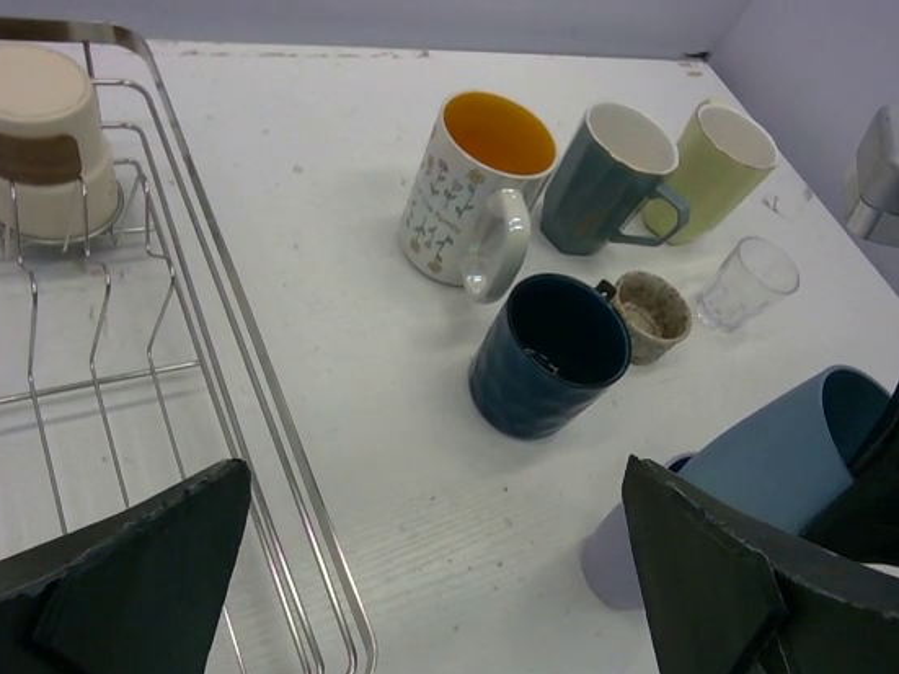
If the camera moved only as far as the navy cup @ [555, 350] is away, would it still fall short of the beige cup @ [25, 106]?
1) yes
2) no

2)

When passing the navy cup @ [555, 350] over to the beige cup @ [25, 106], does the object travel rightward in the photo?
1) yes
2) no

2)

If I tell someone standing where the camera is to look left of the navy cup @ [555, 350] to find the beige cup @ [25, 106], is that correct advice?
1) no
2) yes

2)

